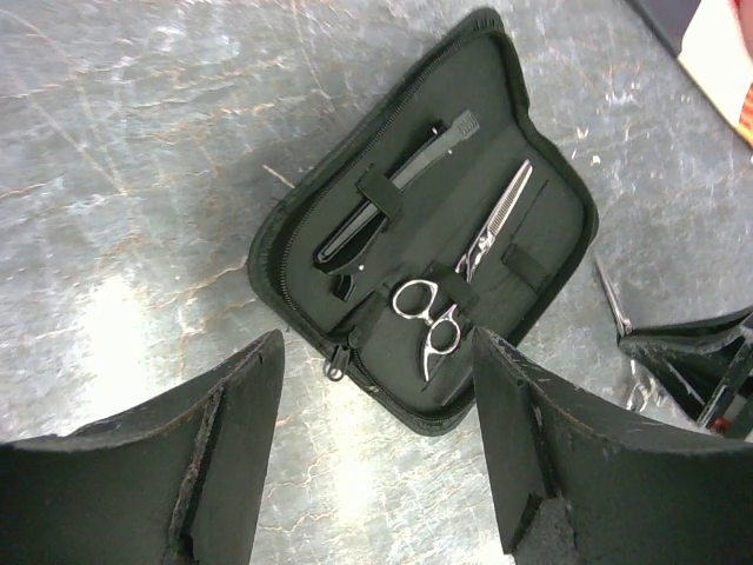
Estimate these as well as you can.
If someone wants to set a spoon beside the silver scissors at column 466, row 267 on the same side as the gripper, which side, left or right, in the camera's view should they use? left
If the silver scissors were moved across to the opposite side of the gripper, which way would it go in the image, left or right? left
